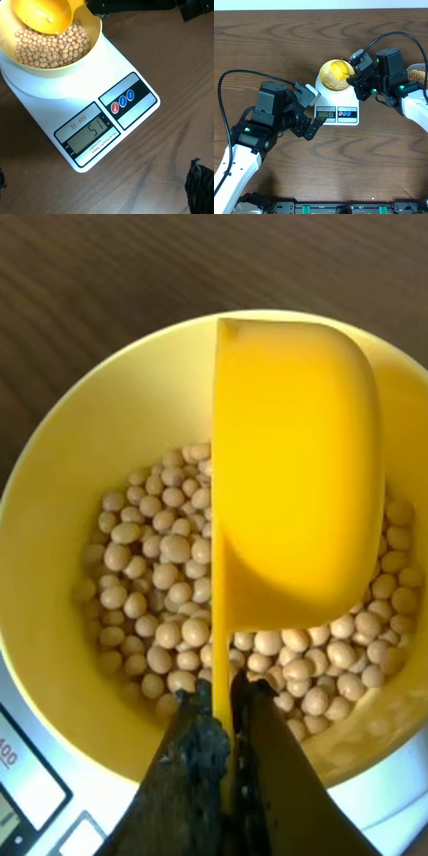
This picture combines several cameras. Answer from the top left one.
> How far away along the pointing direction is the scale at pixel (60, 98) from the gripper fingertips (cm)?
Looks like 15 centimeters.
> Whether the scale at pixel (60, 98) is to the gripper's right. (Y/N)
N
